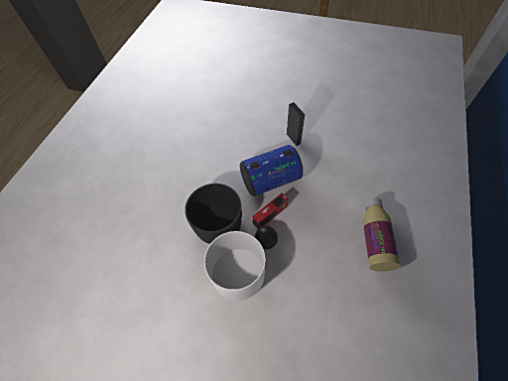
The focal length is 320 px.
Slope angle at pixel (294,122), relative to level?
89°
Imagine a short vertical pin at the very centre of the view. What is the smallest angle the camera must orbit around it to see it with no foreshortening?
58°
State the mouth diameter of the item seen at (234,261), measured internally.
9.4 cm
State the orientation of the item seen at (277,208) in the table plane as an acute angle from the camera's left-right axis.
41°
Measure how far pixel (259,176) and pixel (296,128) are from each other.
15.4 cm
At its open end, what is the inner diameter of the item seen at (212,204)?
9.4 cm
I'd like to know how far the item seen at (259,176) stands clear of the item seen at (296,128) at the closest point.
4.5 cm
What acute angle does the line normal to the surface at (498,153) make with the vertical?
90°
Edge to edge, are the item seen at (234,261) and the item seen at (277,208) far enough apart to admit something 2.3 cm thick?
yes
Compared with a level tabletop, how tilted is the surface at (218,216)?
0°
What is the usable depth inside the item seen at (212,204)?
6.2 cm
